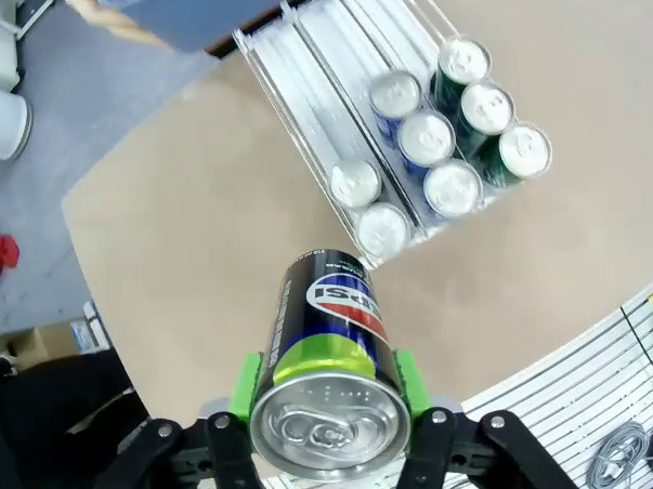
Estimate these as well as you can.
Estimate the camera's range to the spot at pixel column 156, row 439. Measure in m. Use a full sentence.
The spot at pixel column 156, row 439 lies at roughly 0.092m from the camera.
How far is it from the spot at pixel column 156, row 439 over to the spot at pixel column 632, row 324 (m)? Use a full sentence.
Taking depth into account, the spot at pixel column 156, row 439 and the spot at pixel column 632, row 324 are 0.723m apart.
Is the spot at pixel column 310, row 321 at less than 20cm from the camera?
Yep.
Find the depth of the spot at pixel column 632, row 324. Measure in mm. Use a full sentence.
The distance between the lens and the spot at pixel column 632, row 324 is 518mm.
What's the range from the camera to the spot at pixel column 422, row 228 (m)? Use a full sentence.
The camera sees the spot at pixel column 422, row 228 at a depth of 0.465m.
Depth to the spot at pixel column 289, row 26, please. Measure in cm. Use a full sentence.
The camera sees the spot at pixel column 289, row 26 at a depth of 50.5cm.
